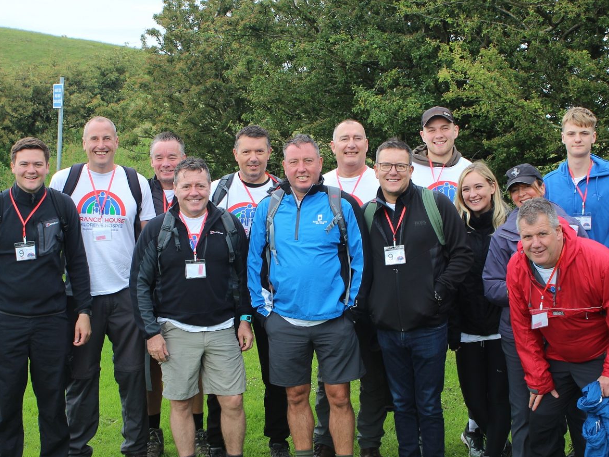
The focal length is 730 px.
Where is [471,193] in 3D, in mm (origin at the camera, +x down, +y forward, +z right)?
(-246, 5184, 1176)

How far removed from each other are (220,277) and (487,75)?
19.4 ft

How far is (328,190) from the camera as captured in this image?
506 centimetres

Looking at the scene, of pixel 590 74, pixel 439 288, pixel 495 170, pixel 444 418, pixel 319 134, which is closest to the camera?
pixel 439 288

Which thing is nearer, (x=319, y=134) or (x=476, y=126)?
(x=476, y=126)

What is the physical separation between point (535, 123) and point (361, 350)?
5590 mm

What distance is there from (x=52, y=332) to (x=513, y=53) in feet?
26.8

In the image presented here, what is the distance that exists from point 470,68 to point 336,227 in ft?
18.7

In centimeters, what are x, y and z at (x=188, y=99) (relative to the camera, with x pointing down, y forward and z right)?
(-341, 1932, -308)

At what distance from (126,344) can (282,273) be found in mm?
1547

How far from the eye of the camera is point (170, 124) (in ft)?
64.9

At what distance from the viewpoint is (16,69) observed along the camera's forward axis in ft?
78.2

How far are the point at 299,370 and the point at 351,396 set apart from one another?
9.24 ft

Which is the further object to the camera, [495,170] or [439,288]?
[495,170]

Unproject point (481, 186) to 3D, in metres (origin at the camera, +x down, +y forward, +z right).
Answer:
(-0.29, 5.16, 1.24)

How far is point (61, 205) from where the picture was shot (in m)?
5.34

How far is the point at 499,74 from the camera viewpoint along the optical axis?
9.90m

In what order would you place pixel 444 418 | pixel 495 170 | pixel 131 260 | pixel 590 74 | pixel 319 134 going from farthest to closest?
pixel 319 134 > pixel 495 170 > pixel 590 74 > pixel 444 418 > pixel 131 260

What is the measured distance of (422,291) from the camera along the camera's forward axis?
481 cm

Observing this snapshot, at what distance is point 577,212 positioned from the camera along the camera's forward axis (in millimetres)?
5264

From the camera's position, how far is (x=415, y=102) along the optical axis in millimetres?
12105

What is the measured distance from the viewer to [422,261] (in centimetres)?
484

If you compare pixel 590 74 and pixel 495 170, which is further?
pixel 495 170
